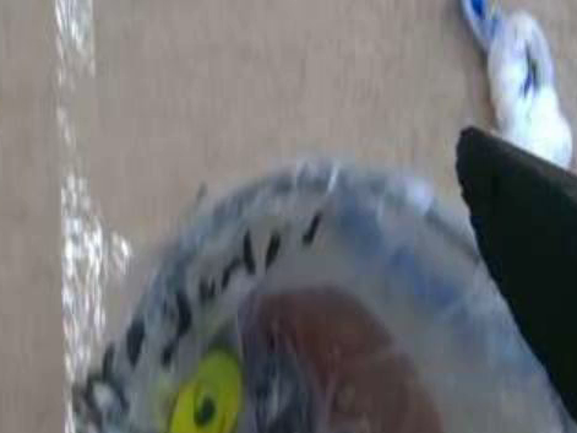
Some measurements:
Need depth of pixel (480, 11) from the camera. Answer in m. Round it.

0.70 metres

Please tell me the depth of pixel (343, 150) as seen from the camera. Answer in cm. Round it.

65 centimetres

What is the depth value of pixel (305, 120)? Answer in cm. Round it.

64 centimetres

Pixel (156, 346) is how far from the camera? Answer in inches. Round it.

12 inches

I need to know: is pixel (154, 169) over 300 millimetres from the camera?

Yep

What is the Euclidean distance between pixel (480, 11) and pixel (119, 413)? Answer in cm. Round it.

56 centimetres

